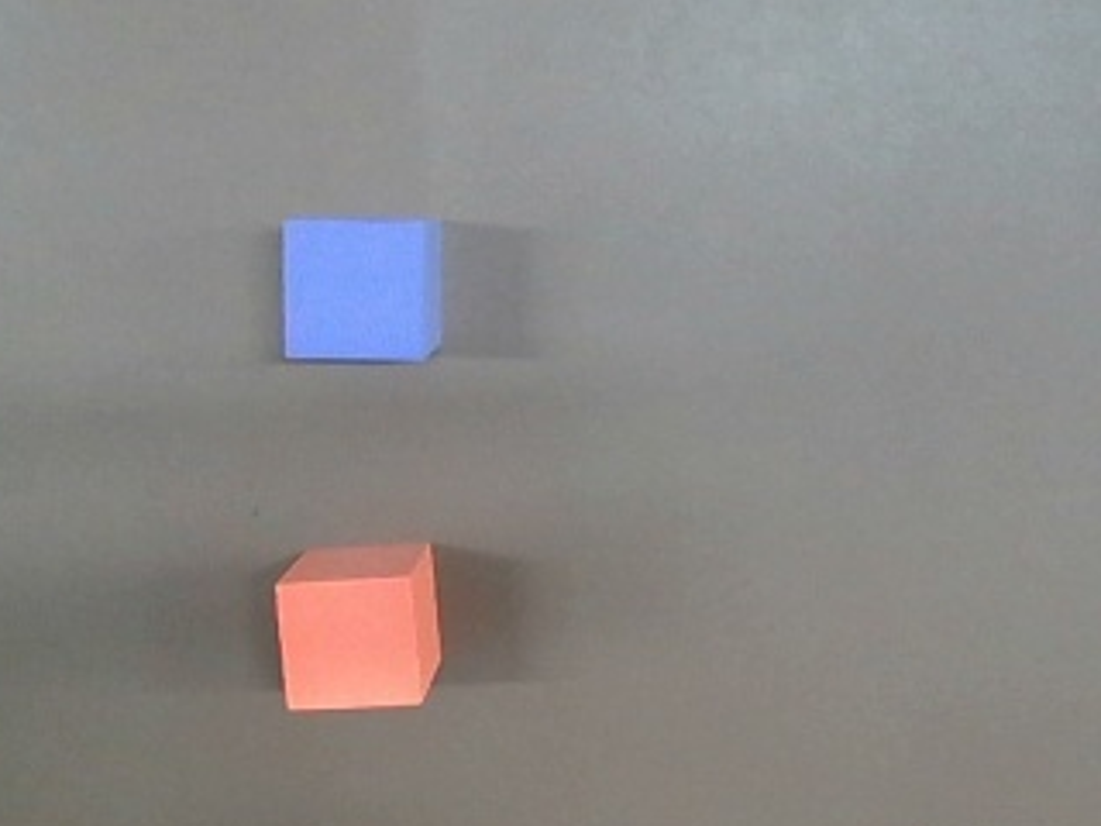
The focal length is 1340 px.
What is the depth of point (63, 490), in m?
0.652
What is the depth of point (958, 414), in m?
0.635
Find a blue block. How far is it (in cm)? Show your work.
Position in the image: (359, 277)
Edges: (283, 289), (438, 289)
Size in the image = 438 − 283 = 155 px
True size ≈ 6.6 cm
Depth = focal length × true size / size in the image = 1340 × 6.6 / 155 = 57.1 cm
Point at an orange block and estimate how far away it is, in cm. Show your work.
Position in the image: (352, 604)
Edges: (354, 550), (362, 708)
Size in the image = √((362 − 354)² + (708 − 550)²) = 158 px
True size ≈ 7.2 cm
Depth = focal length × true size / size in the image = 1340 × 7.2 / 158 = 61.1 cm
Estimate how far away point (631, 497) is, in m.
0.646
